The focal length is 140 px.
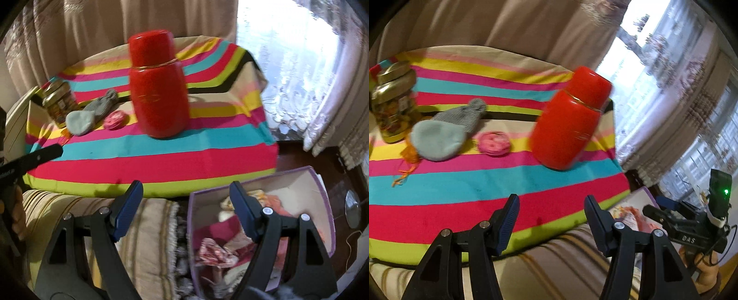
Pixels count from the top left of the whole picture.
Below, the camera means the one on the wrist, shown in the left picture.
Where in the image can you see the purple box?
(323,208)

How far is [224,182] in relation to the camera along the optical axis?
0.253 metres

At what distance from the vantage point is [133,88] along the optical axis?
0.244m

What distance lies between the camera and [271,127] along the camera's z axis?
0.936 m

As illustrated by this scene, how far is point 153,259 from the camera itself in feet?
0.425

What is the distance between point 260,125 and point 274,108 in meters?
0.690

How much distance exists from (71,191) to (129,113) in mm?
278

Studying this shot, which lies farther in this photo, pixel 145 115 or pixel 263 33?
pixel 263 33

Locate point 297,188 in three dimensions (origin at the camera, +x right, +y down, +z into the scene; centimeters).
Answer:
(30.0, 12.1, 28.5)

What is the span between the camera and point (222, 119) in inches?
14.17

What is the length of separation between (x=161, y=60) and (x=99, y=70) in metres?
0.560

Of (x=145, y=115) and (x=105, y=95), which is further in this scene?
(x=105, y=95)

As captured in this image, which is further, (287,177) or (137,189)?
(287,177)

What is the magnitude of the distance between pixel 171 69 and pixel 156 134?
14.6cm

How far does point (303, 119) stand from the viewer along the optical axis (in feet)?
2.886

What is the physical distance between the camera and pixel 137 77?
0.227 m

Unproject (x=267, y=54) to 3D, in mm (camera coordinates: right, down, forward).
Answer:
(432, -470, 553)

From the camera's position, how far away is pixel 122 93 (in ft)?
1.625
